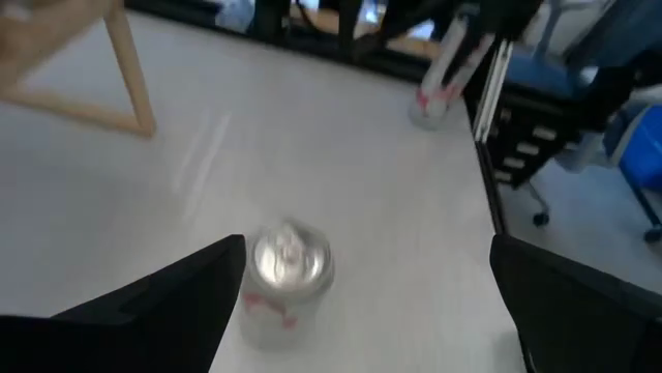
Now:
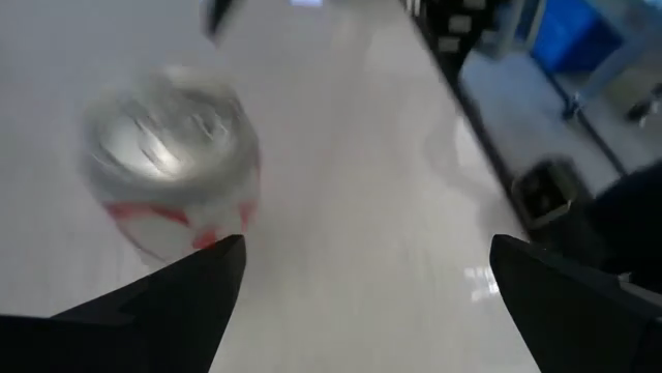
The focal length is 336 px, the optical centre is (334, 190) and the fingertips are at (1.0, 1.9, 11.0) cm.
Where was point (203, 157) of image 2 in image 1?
[300, 280]
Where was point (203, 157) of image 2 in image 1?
[300, 280]
